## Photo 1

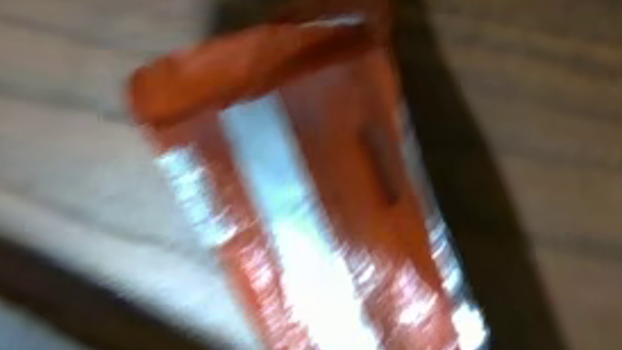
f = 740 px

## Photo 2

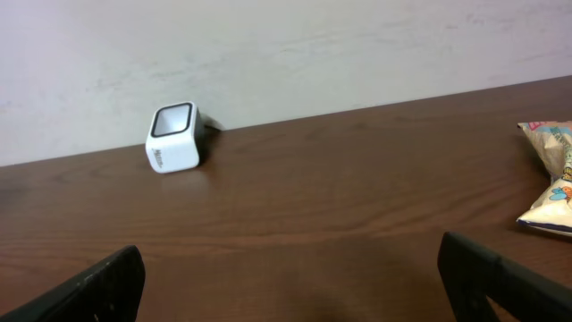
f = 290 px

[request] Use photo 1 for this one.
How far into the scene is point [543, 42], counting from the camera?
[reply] 0.139 m
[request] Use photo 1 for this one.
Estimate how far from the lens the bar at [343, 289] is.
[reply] 0.132 m
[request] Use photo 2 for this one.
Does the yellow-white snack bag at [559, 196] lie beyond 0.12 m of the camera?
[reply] yes
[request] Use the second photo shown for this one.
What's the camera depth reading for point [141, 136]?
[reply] 0.635 m
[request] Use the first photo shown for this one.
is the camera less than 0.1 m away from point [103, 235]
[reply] no
